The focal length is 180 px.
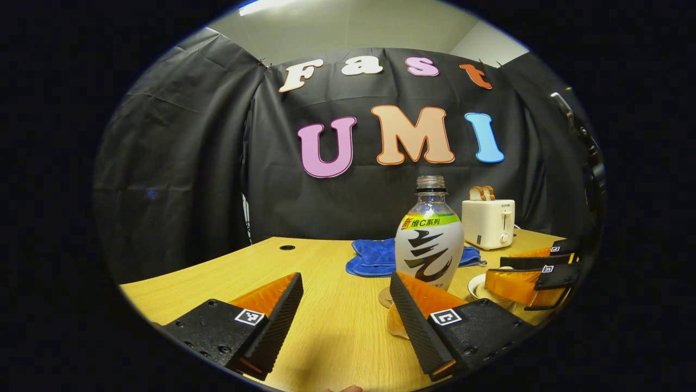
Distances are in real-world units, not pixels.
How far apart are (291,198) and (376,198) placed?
0.392m

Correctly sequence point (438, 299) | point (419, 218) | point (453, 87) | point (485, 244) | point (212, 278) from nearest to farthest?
point (438, 299), point (419, 218), point (212, 278), point (485, 244), point (453, 87)

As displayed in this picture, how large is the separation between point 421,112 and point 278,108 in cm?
75.2

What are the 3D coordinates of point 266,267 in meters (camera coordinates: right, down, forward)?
(-0.213, 0.199, 0.382)

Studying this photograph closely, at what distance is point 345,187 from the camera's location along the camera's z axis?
0.753 meters

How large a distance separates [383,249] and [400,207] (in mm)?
300

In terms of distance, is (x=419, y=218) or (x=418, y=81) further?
(x=418, y=81)

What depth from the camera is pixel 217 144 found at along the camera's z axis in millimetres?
636

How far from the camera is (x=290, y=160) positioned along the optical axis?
789 mm

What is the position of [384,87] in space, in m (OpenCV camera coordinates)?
(0.178, -0.632, 0.686)

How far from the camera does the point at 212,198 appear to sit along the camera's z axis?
0.629 m

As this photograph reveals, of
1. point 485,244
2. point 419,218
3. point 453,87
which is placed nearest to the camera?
point 419,218

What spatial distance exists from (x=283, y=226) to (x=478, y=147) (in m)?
1.029

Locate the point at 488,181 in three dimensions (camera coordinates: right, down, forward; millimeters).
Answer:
(652, -97, 620)

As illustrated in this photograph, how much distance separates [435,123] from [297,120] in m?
0.684

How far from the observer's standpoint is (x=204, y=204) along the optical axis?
59.6 centimetres

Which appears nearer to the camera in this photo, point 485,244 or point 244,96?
point 485,244

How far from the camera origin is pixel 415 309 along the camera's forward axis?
79 millimetres

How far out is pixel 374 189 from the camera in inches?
28.59

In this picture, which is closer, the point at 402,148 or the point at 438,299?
the point at 438,299

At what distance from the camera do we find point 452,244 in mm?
140

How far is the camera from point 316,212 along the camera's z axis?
0.784m

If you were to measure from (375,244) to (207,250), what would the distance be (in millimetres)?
764
